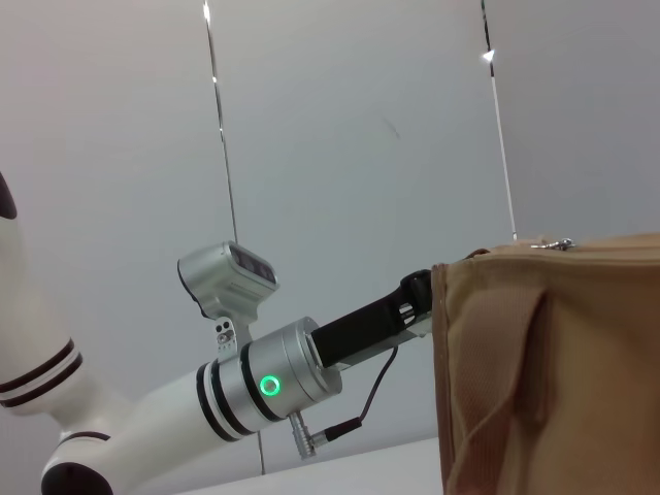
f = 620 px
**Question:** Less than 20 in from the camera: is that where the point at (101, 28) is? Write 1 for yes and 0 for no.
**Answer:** 0

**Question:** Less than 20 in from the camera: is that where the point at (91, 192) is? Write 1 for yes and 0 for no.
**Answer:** 0

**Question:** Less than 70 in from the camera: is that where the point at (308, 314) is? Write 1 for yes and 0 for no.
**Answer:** 1

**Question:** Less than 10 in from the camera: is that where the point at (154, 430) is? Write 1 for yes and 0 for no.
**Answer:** 0

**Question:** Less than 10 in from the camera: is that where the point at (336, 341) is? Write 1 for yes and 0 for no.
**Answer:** 0

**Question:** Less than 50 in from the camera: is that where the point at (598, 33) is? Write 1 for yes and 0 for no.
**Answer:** 1

